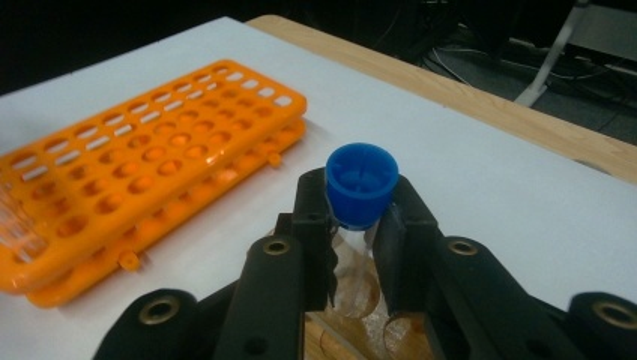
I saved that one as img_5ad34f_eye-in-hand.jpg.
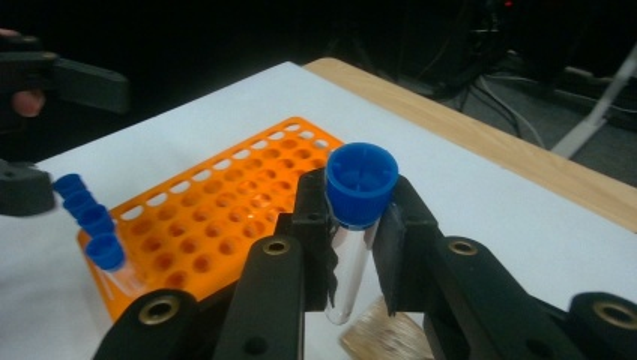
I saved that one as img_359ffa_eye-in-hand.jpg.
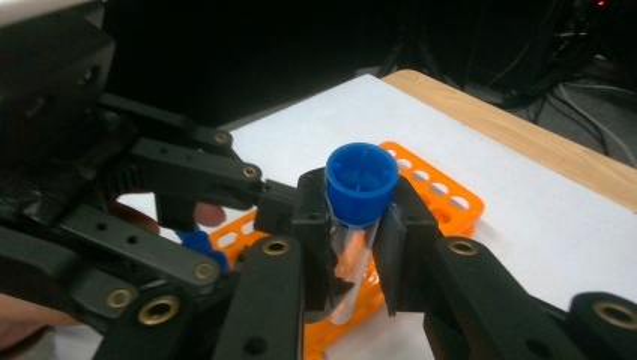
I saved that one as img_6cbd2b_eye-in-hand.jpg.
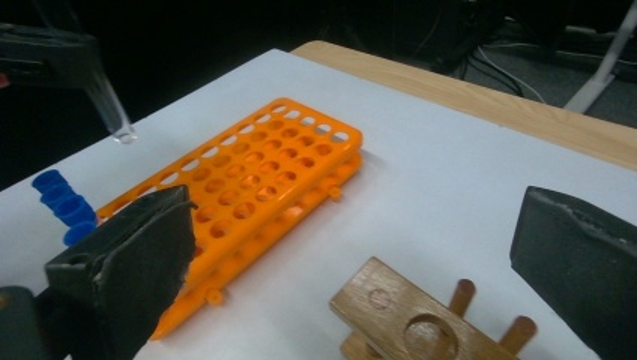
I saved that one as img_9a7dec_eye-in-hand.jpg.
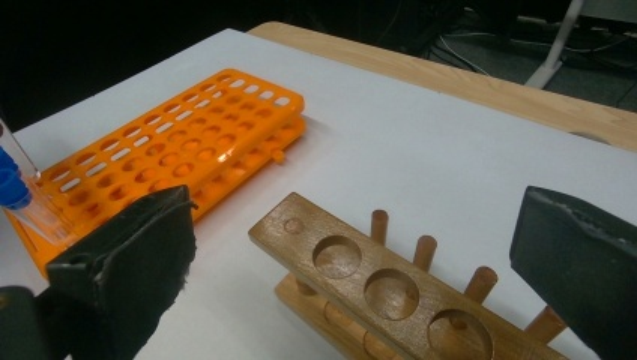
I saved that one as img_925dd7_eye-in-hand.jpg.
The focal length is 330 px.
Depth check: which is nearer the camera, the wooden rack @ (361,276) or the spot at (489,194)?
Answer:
The wooden rack @ (361,276).
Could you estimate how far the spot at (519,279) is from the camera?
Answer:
About 22.1 cm.
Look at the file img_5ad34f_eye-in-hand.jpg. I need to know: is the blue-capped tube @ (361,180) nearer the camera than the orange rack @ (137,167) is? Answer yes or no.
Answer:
Yes.
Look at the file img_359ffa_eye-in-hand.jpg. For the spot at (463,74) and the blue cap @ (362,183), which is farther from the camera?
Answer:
The spot at (463,74).
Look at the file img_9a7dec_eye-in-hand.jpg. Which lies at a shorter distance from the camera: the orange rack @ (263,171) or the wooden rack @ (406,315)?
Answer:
The wooden rack.
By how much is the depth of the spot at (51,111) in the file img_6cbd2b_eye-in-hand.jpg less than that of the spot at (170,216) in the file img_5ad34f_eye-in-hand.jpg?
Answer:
12.8 cm.
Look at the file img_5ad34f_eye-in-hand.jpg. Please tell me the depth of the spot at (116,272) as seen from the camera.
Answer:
About 22.9 cm.
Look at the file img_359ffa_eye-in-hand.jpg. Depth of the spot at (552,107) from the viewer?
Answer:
About 156.9 cm.
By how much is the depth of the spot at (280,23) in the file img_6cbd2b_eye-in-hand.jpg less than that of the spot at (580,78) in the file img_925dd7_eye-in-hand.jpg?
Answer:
30.7 cm.
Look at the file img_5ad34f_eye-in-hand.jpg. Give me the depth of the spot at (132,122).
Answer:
About 26.8 cm.
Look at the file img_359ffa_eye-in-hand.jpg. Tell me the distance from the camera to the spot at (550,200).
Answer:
About 33.5 cm.
